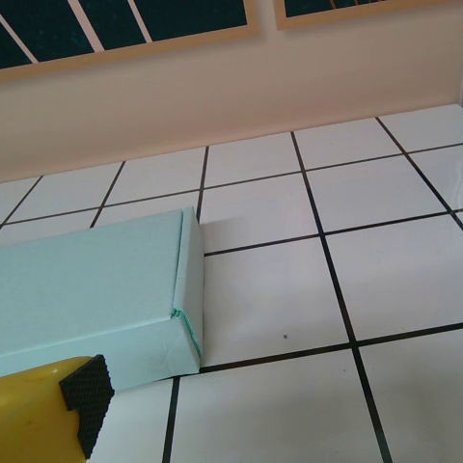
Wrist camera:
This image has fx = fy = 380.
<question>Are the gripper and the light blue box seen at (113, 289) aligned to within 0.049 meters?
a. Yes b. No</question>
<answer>b</answer>
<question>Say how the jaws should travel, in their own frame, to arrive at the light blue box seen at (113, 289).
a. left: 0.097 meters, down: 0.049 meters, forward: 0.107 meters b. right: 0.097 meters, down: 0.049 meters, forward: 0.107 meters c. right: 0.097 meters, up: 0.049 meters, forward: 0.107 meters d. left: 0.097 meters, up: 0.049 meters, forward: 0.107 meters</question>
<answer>a</answer>
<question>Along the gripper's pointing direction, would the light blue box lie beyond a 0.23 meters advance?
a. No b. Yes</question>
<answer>a</answer>
